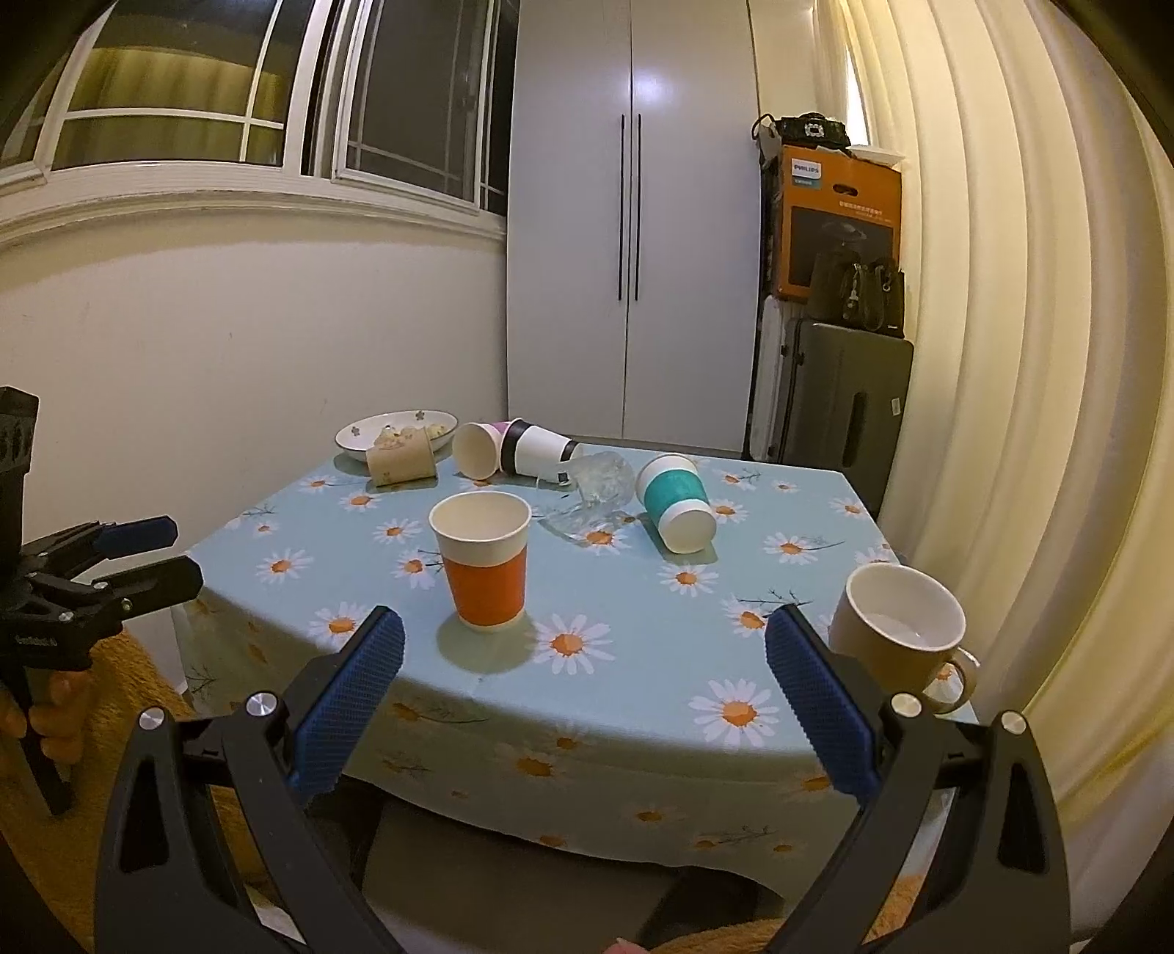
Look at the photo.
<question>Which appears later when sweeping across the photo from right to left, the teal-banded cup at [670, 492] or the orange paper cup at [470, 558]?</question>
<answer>The orange paper cup.</answer>
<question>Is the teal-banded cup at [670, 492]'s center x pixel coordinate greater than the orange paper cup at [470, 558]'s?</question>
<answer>Yes.</answer>
